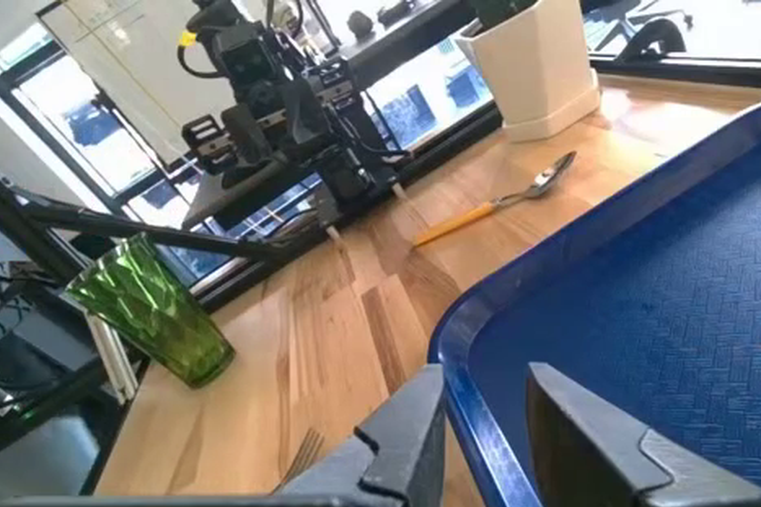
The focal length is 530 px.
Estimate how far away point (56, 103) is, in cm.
289.4
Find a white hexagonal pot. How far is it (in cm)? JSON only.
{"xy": [530, 56], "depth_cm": 56.5}
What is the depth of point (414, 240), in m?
0.587
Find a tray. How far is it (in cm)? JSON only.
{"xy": [735, 299], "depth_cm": 30.0}
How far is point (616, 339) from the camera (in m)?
0.322
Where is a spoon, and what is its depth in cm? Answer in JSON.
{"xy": [545, 181], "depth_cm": 51.5}
